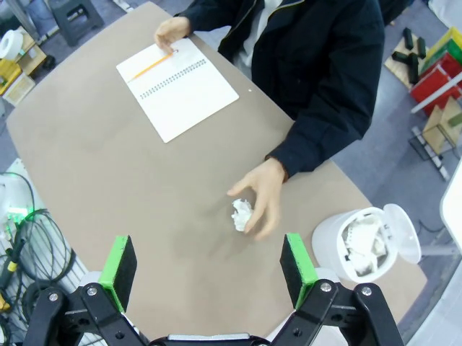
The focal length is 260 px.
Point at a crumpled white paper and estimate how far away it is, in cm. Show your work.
Pixel: (242, 214)
Edge pixels: (240, 231), (243, 199)
Size in the image = √((243 − 240)² + (231 − 199)²) = 32 px
True size ≈ 6.7 cm
Distance = focal length × true size ÷ size in the image = 260 × 6.7 ÷ 32 = 54.4 cm
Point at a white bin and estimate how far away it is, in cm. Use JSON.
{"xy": [361, 249], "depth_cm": 43.2}
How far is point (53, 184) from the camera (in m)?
0.55
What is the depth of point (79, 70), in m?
0.61
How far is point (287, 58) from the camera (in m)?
0.58
